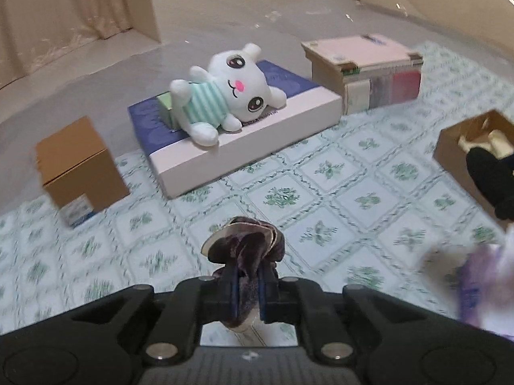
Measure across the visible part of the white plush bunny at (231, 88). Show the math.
True size ~ 15.4 cm
Endpoints: (176, 120), (262, 72)
Size in the image = sqrt((262 - 176)**2 + (120 - 72)**2) = 98 px
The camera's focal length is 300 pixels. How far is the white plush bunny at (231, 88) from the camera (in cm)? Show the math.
Depth = focal length * true size / size in the image = 300 * 15.4 / 98 = 47.1 cm
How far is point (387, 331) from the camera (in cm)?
6.3
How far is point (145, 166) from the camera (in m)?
0.534
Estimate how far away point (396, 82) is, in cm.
57.2
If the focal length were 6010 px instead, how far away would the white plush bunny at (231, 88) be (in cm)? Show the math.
Depth = focal length * true size / size in the image = 6010 * 15.4 / 98 = 944.4 cm
